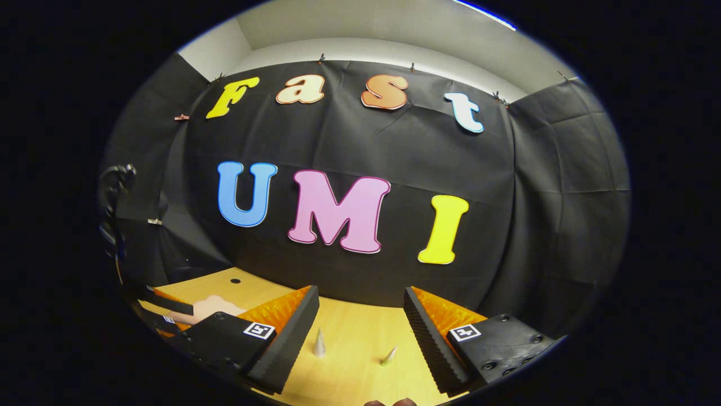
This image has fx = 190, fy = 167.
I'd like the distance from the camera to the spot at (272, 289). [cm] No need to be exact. 69cm.
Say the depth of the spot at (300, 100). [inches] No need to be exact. 26in.
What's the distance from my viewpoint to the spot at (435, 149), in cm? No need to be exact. 65cm.
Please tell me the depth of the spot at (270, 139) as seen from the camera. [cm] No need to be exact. 64cm.
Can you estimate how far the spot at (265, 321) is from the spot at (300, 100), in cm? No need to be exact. 90cm.
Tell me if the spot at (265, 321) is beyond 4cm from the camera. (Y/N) Y.
